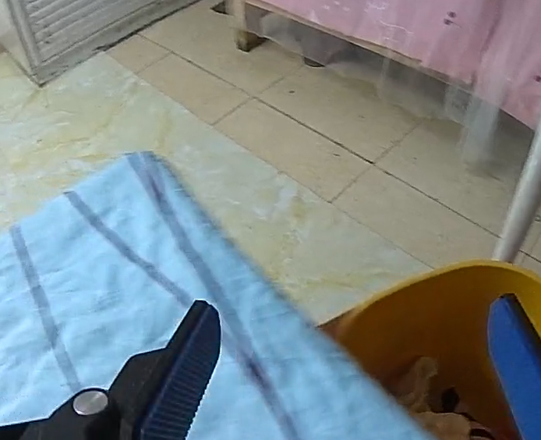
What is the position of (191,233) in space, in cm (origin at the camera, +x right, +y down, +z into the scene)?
(-4.6, 0.8, 27.4)

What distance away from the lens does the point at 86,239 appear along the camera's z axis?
0.279 m

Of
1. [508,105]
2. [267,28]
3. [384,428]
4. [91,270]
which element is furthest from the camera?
[267,28]

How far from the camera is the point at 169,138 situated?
149.5 cm

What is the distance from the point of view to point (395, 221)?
3.934 ft

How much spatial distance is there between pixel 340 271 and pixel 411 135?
0.528 meters

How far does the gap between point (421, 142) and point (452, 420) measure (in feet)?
3.492

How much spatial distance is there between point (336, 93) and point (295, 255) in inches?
25.69

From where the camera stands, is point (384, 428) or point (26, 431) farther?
point (384, 428)

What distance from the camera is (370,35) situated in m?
1.274

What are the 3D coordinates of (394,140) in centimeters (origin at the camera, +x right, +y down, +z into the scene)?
(36.6, -23.6, 137.9)

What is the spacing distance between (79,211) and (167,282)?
8.7 cm

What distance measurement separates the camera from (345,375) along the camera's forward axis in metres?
0.216

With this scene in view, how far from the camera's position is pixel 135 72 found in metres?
1.761

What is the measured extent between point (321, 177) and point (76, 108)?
99.2 centimetres

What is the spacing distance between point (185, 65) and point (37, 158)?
0.662 m

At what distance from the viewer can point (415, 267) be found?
1107 millimetres

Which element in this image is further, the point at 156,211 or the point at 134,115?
the point at 134,115

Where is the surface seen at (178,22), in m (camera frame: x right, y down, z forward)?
(-0.437, -0.867, 1.989)

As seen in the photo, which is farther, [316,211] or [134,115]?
[134,115]

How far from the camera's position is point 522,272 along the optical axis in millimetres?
354

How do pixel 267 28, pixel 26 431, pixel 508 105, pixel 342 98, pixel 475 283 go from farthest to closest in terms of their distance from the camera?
1. pixel 267 28
2. pixel 342 98
3. pixel 508 105
4. pixel 475 283
5. pixel 26 431

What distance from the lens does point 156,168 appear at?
31.3 cm
